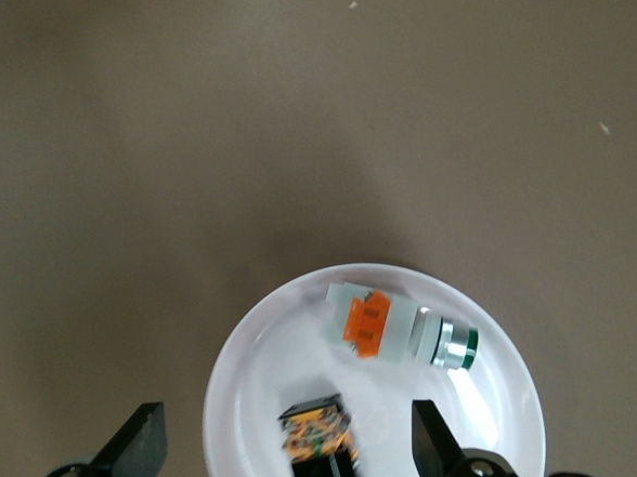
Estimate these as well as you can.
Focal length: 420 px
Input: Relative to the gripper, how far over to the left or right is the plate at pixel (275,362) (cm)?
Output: Left by 1.2 centimetres.
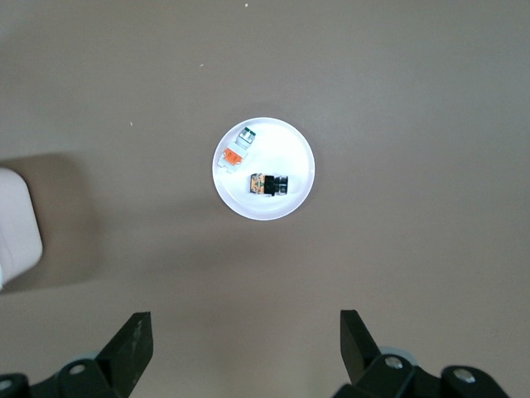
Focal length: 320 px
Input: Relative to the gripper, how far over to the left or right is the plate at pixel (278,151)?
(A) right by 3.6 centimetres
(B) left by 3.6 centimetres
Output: (A) right by 3.6 centimetres
